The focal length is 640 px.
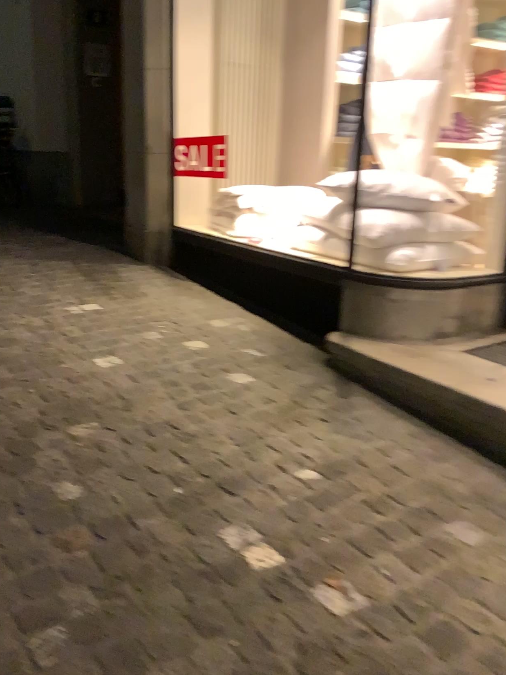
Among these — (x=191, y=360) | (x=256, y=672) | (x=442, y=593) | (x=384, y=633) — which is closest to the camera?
(x=256, y=672)

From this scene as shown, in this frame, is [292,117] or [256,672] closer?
[256,672]

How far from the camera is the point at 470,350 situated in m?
2.85

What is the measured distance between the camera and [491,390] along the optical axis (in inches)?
95.1

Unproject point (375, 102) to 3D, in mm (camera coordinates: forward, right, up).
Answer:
(3885, 738, 1414)

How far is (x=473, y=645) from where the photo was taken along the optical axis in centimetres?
149

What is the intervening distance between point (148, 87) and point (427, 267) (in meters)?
2.44

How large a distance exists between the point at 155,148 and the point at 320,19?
57.1 inches

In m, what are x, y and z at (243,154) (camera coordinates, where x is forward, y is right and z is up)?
(4.74, -0.07, 1.34)

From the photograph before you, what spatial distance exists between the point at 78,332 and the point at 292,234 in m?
1.33

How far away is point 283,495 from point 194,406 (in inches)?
26.5

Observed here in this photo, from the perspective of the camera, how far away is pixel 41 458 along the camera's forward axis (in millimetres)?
2119

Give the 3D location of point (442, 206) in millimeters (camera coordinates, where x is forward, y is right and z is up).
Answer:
(3177, 935, 642)

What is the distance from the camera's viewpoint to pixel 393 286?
116 inches

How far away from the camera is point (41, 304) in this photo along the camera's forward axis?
11.7 ft

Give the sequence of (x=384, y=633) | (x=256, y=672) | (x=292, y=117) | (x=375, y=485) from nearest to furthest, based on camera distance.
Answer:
(x=256, y=672)
(x=384, y=633)
(x=375, y=485)
(x=292, y=117)

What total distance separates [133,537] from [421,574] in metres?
0.78

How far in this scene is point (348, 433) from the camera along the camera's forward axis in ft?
7.88

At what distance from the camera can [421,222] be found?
3.06m

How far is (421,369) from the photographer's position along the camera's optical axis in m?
2.63

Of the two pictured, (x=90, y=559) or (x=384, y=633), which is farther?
(x=90, y=559)

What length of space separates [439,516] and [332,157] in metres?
3.27

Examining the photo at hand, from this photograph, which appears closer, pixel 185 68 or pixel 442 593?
pixel 442 593
